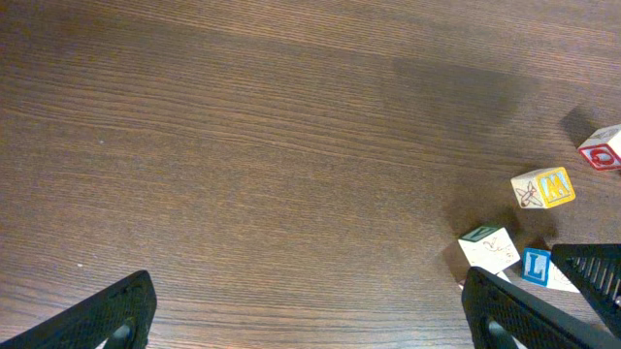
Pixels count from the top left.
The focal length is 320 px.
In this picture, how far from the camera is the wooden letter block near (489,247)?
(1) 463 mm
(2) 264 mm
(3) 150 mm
(2) 264 mm
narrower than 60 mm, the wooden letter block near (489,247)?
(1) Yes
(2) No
(1) Yes
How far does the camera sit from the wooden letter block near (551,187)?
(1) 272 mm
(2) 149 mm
(1) 272 mm
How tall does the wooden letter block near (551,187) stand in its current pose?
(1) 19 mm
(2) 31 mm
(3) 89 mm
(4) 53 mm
(2) 31 mm
